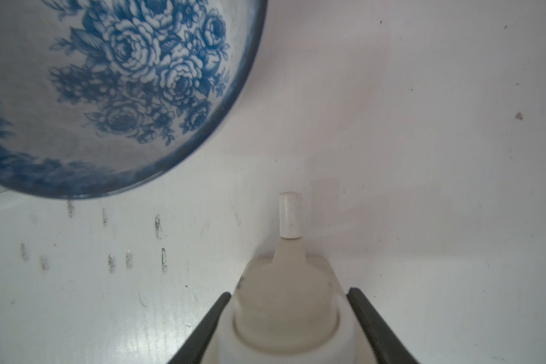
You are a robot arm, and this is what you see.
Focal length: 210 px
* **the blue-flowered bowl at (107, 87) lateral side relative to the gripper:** left
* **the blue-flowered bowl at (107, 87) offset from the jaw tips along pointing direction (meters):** 0.045
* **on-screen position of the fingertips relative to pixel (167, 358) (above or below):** above
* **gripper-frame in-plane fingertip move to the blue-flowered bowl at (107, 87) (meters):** left by 0.081, up by 0.081
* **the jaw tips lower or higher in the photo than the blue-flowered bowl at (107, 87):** lower
